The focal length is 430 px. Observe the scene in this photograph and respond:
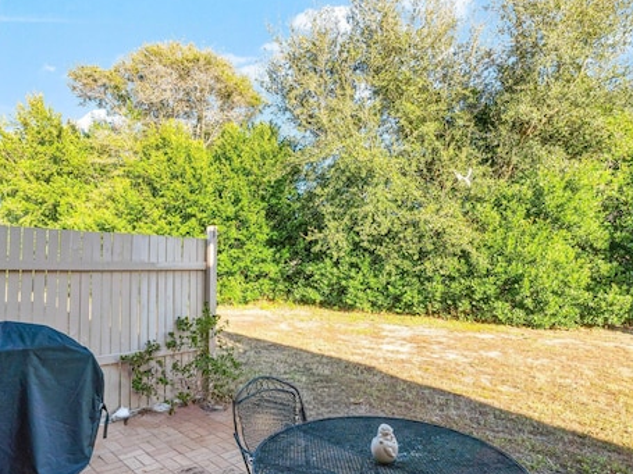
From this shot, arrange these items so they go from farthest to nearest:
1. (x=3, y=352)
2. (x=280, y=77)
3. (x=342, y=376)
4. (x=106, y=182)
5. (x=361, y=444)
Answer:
(x=106, y=182)
(x=280, y=77)
(x=342, y=376)
(x=3, y=352)
(x=361, y=444)

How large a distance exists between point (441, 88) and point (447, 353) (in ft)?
19.7

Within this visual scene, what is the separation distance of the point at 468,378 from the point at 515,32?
735 centimetres

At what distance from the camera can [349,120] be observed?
936 cm

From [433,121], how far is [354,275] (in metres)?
3.61

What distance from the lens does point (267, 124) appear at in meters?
10.7

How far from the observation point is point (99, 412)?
2506 millimetres

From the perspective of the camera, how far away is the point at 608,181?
325 inches

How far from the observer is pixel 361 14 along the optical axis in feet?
32.4

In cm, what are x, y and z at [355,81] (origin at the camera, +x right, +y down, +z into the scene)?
(84, -348, 998)

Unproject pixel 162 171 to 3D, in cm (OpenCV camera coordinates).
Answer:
(-359, -151, 981)

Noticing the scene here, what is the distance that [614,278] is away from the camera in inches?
315

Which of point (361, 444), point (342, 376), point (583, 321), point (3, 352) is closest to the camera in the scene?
point (361, 444)

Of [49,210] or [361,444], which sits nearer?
[361,444]

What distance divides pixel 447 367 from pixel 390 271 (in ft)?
13.0

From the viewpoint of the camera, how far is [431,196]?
884 cm

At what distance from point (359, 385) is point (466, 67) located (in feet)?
25.4

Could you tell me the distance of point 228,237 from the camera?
9.79m

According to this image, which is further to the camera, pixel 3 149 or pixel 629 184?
pixel 3 149

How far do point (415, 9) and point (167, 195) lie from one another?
6.74 metres

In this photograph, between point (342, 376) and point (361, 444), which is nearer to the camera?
point (361, 444)

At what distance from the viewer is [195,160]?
9.92 metres

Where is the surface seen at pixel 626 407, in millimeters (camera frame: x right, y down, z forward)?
(2696, 1505, 4000)
